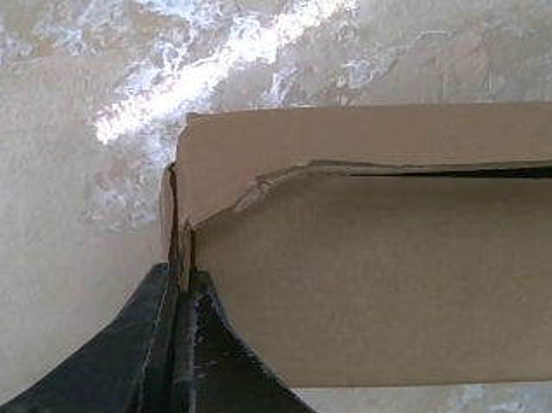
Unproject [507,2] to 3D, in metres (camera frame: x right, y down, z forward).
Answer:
(0.089, -0.079, 0.264)

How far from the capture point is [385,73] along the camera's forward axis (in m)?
0.26

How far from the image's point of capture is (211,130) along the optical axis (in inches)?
6.23

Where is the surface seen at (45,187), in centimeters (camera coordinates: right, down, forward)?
(-8.2, -0.7, 23.4)

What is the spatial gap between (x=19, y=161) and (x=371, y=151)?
0.442 feet

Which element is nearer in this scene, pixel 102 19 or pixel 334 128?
pixel 334 128

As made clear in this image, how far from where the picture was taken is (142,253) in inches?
9.47

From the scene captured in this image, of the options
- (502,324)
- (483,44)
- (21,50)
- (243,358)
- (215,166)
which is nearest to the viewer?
(243,358)

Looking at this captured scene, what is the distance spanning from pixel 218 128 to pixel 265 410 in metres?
0.09

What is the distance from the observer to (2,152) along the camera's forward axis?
232 millimetres

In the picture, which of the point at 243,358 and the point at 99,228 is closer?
the point at 243,358

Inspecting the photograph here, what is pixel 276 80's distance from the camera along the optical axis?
0.815 ft

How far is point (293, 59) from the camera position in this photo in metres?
0.25

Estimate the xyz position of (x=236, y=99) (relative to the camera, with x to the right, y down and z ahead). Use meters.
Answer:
(-0.015, -0.039, 0.246)

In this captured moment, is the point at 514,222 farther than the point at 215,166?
Yes

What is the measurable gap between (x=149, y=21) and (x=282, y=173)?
4.54 inches

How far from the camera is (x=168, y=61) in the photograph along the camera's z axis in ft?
0.79

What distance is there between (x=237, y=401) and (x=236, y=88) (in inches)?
7.08

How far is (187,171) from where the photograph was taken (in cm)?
15.2

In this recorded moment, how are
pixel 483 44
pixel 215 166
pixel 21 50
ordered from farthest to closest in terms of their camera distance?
pixel 483 44, pixel 21 50, pixel 215 166

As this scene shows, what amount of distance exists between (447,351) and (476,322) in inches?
0.41

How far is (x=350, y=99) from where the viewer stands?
0.25 metres

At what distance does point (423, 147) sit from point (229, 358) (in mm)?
87
